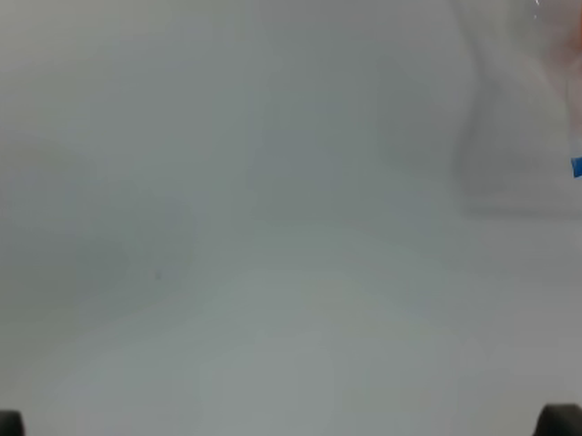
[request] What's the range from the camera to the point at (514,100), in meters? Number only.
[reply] 0.43
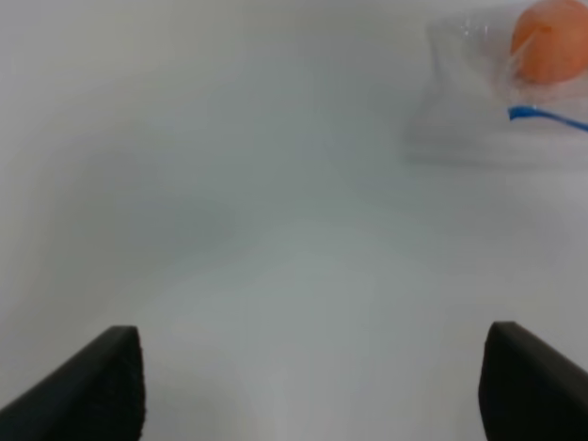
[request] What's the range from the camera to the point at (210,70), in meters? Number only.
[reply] 0.43
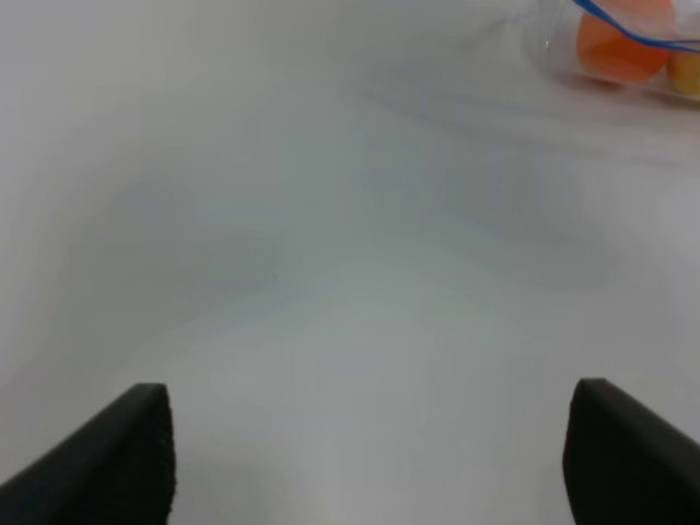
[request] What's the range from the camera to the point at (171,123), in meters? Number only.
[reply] 0.45
